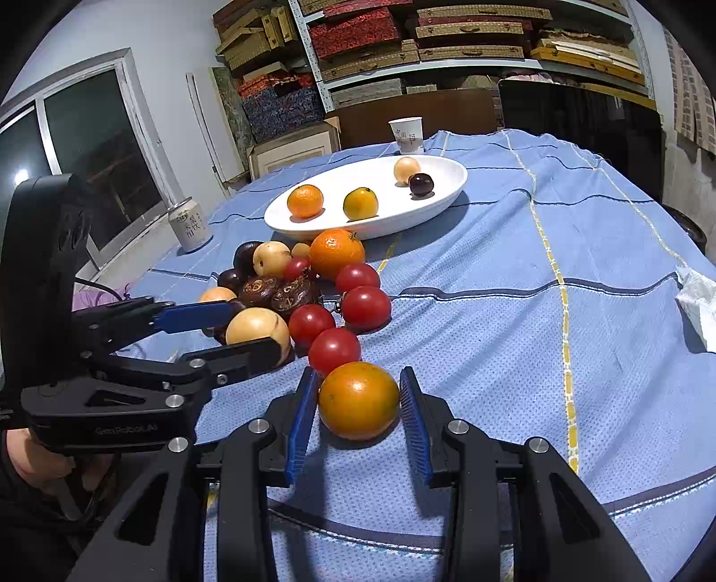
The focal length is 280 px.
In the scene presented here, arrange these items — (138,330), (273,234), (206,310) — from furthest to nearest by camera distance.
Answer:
1. (273,234)
2. (206,310)
3. (138,330)

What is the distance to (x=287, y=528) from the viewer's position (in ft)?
0.30

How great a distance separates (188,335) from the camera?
0.746ft

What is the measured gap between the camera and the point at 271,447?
2.75 inches

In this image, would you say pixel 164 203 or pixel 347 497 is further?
pixel 164 203

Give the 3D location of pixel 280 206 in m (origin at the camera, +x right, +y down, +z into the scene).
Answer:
(-0.108, -0.136, 0.351)

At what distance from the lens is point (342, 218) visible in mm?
314

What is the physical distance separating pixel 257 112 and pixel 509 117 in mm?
1493

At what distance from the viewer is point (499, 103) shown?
3.045ft

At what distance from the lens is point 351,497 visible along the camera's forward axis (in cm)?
10.0

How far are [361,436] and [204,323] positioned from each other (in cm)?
13.2

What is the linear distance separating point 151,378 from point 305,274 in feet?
0.48

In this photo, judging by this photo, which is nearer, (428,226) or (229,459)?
(229,459)

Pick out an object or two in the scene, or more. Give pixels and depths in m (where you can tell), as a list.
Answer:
- orange fruit (358, 401): 0.107 m
- plate (322, 220)

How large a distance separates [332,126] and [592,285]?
4.862 feet

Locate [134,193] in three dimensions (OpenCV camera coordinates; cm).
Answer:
(-119.9, -59.7, 100.7)

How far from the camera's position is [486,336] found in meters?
0.15

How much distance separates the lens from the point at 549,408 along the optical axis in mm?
104
